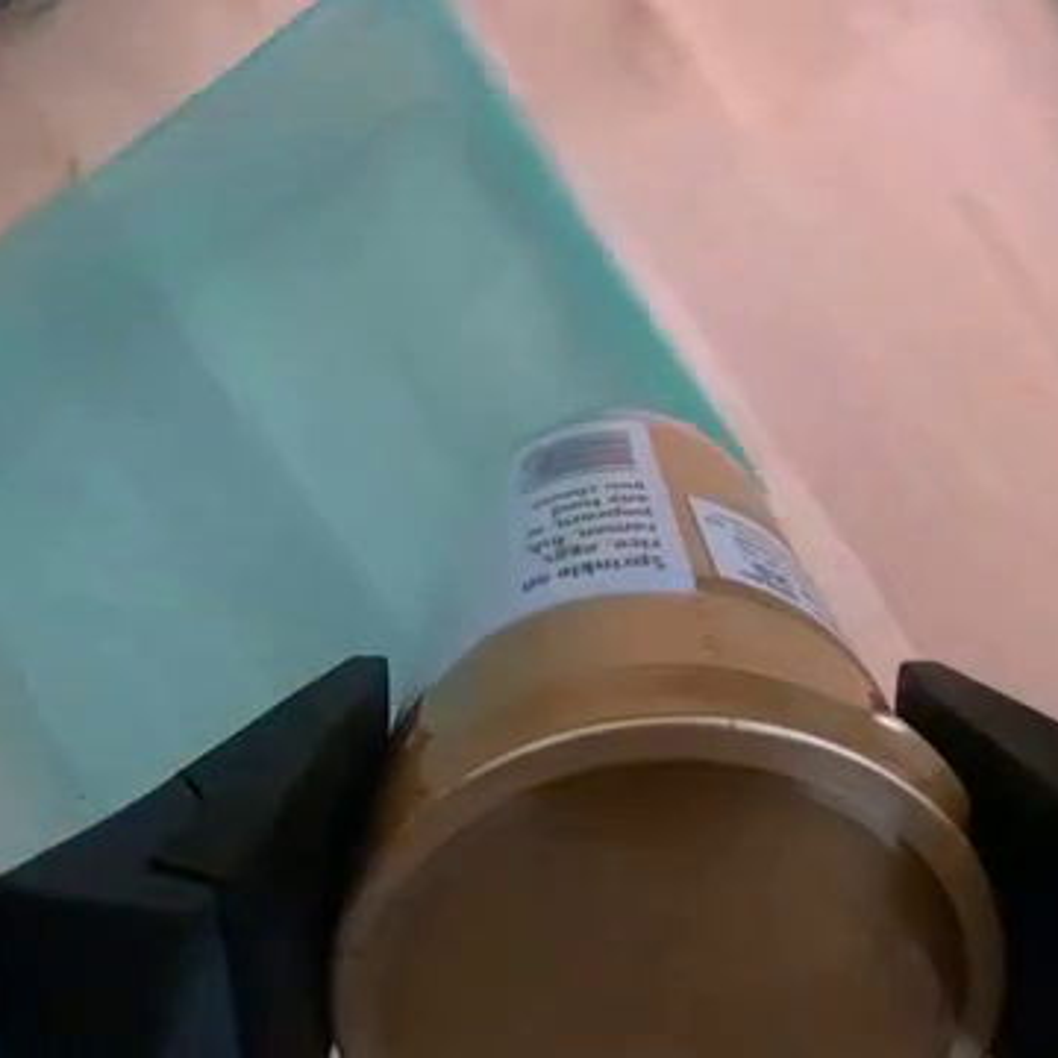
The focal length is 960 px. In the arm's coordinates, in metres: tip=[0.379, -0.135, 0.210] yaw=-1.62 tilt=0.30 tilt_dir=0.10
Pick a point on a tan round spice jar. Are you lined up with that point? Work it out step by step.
Tan round spice jar: pixel (677, 883)
Where the gripper would land: (654, 695)
Offset right in the image ~ 0.000 m
Offset up in the image ~ -0.009 m
Image right, in the arm's axes = (cos(yaw), sin(yaw)) = (cos(-1.62), sin(-1.62)) = (-0.049, -0.999)
Image up, in the arm's axes = (-sin(yaw), cos(yaw)) = (0.999, -0.049)
Move = offset right * image right + offset up * image up = 0.000 * (-0.049, -0.999) + (-0.009) * (0.999, -0.049) = (-0.009, 0.000) m
New position = tip + move = (0.379, -0.135) + (-0.009, 0.000) = (0.370, -0.135) m
Length of the move = sqrt((-0.009)**2 + 0.000**2) = 0.009 m
Lined up (within 0.02 m)? 0.009 < 0.02, so yes
